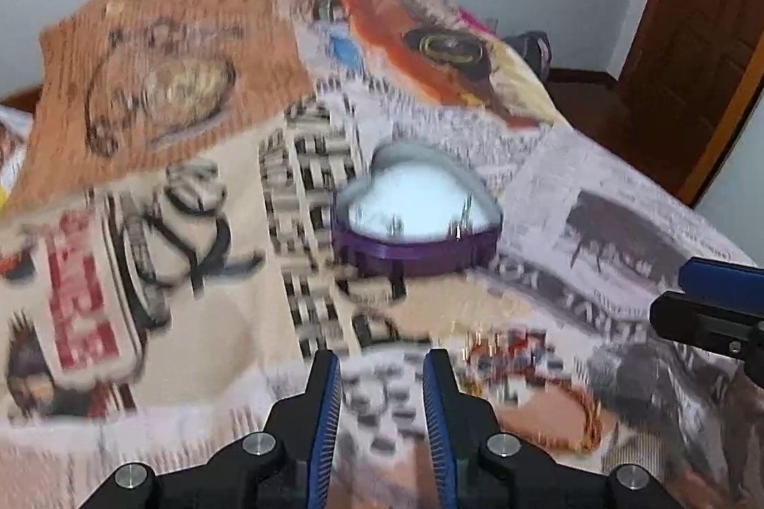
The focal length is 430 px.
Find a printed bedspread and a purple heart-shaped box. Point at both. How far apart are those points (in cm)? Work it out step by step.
Printed bedspread: at (156, 283), depth ≈ 24.5 cm
Purple heart-shaped box: at (396, 258), depth ≈ 23.9 cm
Offset across the image ≈ 15.2 cm
Depth offset = 24.5 - 23.9 = 0.6 cm
Straight-line distance = √(offset across the image² + depth offset²) = √(15.2² + 0.6²) = 15.2 cm
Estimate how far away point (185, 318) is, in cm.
21.5
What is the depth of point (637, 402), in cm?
17.6
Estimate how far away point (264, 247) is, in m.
0.250
